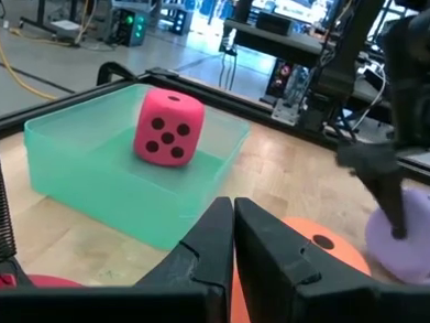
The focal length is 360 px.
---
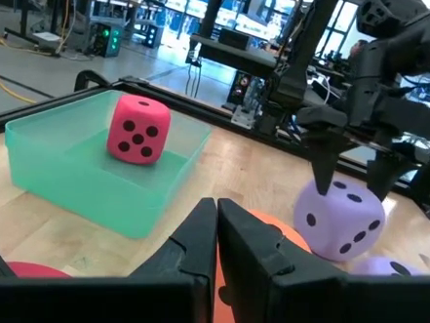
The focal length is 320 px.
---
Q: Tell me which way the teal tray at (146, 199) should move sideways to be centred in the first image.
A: Right
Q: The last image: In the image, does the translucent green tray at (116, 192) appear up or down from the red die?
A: Down
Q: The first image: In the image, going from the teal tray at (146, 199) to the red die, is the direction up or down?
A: Up
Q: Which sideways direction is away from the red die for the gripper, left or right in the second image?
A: Right
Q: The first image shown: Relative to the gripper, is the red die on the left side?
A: Yes
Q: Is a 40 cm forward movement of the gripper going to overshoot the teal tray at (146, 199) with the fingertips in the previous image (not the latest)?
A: Yes
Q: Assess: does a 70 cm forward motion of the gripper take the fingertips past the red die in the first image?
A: Yes
